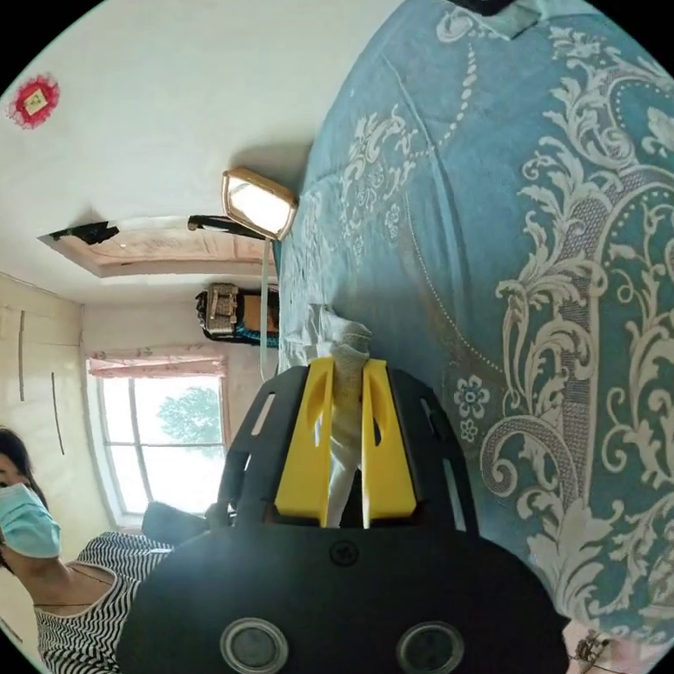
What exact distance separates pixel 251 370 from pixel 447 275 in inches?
133.53

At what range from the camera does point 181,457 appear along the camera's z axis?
118.40 inches

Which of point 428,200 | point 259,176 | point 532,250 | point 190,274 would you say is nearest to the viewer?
point 532,250

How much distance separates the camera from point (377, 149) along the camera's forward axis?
0.380m

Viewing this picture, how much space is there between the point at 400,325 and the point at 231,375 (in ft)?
10.947

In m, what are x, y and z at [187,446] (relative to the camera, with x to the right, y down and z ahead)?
(-2.293, 1.579, 3.060)

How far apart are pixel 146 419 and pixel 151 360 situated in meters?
0.958

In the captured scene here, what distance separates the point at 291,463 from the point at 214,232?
1973 mm

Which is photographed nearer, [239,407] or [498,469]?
[498,469]

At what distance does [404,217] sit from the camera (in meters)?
0.313

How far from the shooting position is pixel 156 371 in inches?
110.84

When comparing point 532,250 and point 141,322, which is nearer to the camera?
point 532,250

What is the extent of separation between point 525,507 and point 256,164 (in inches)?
49.54

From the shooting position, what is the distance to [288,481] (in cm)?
6.1

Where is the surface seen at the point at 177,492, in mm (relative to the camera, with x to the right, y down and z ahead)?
(-2597, 2376, 2906)

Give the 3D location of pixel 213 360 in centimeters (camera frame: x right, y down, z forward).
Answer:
(-168.3, 28.4, 308.7)

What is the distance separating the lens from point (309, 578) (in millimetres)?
34

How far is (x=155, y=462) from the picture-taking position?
285.7 cm

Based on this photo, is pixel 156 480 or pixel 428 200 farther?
pixel 156 480

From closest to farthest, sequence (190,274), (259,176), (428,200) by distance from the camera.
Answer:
1. (428,200)
2. (259,176)
3. (190,274)

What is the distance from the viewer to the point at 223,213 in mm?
1261

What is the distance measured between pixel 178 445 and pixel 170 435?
206 mm

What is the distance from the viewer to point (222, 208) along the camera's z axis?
1.210 meters
